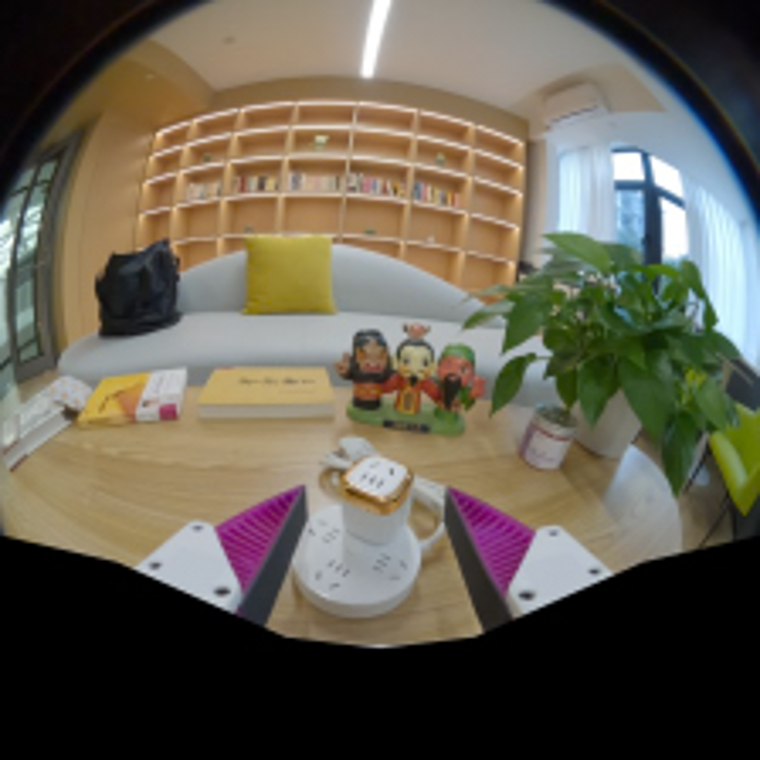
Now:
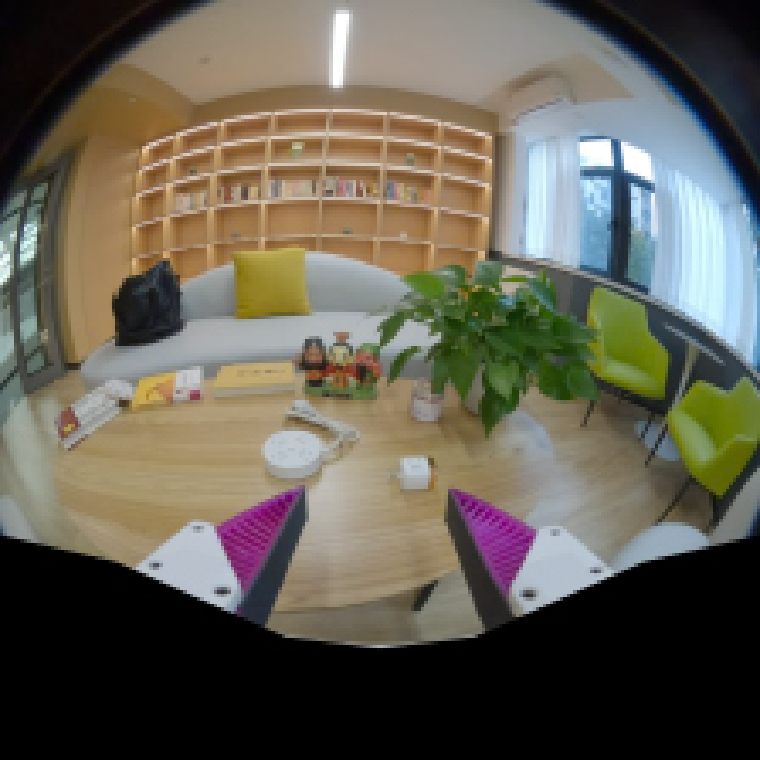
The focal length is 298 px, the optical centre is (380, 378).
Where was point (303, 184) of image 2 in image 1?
[325, 180]
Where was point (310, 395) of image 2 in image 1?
[361, 424]
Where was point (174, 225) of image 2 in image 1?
[184, 215]
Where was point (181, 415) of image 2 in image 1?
[145, 445]
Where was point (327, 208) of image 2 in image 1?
[350, 206]
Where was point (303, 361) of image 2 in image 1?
[352, 367]
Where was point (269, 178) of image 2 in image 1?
[289, 170]
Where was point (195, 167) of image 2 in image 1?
[210, 155]
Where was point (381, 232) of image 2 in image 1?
[408, 235]
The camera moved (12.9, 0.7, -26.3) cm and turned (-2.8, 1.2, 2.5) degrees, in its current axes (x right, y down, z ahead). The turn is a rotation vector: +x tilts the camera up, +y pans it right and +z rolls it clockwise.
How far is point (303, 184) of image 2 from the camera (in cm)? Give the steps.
Same point in image 1: (325, 180)
Lens distortion: too large to triangulate
Depth ≈ 238.4 cm
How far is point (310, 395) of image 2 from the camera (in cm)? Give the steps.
Same point in image 1: (361, 424)
Lens distortion: small
Without the rotation = (361, 424) rotated by (2.8, -1.2, -2.5) degrees = (357, 410)
Disparity in x = 357 - 310 = 47 px
Pixels from centre = 357 - 380 = -23 px
Depth = (focal length × move right - pixels from centre × move ahead) / disparity = (298 × 12.9 - (-23) × (-26.3)) / 47 = (3844.2 - 604.9) / 47 = 3239.3 / 47 = 68.9 cm
